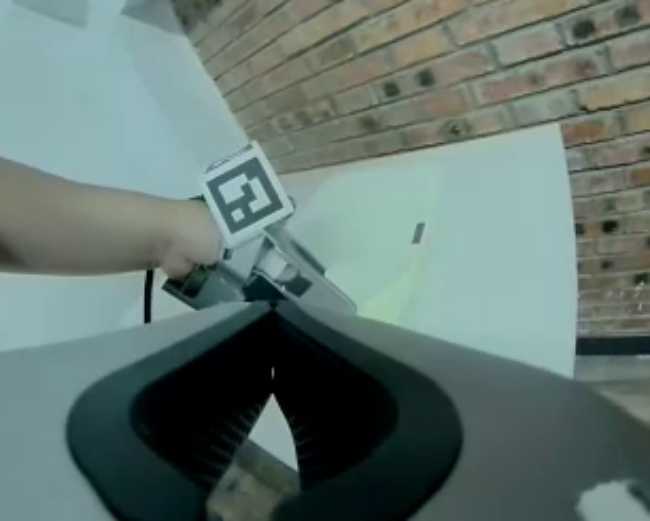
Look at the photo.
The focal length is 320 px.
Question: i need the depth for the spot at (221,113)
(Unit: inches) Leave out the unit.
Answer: 33.4

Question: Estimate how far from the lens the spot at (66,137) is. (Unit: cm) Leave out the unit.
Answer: 65.1

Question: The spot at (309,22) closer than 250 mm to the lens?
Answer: no

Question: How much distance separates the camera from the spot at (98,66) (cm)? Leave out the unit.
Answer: 65.6

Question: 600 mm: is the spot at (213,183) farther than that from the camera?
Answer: no

